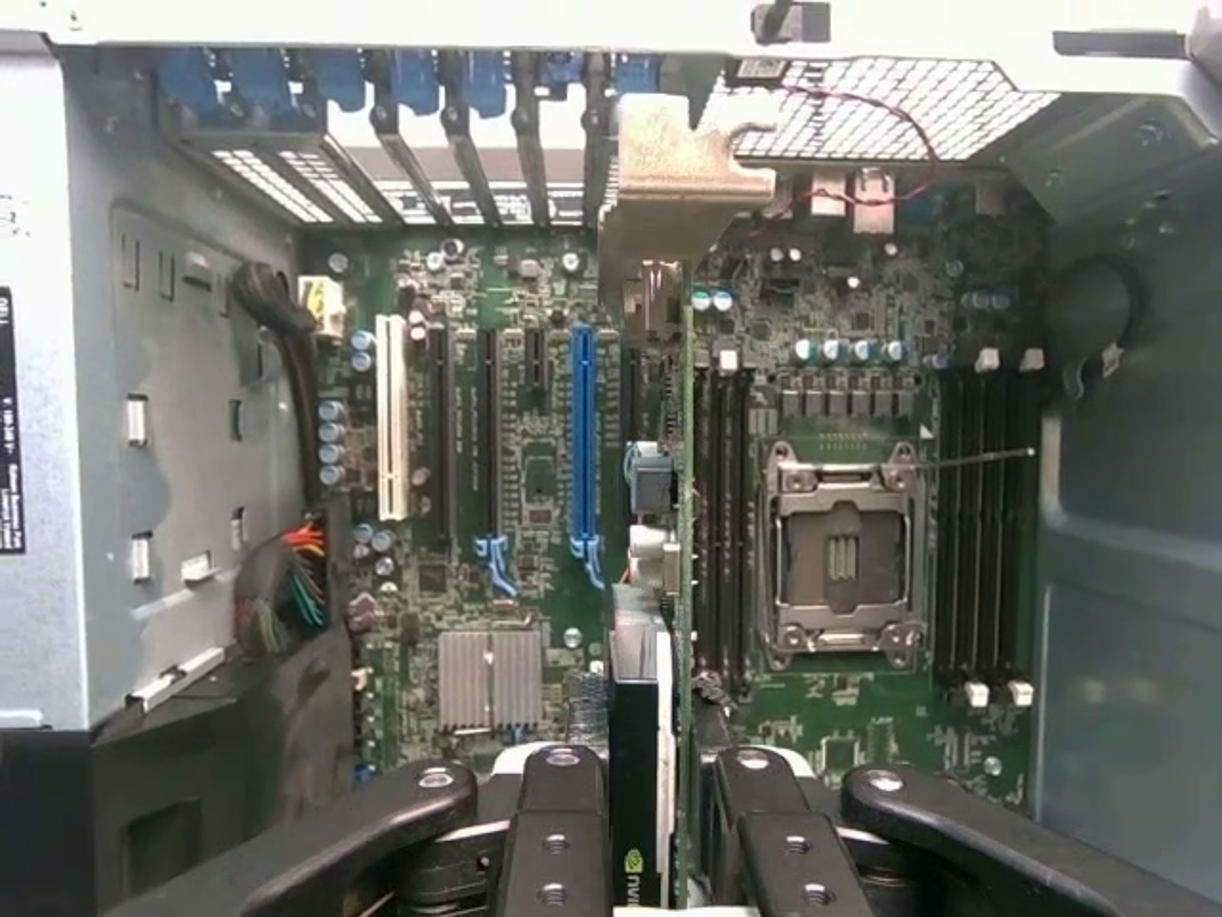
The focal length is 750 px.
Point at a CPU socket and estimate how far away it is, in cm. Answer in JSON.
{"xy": [837, 533], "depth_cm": 33.5}
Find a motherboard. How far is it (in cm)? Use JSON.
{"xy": [842, 405], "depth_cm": 33.1}
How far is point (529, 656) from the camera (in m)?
0.330
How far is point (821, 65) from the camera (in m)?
0.204
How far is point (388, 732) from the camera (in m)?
0.333
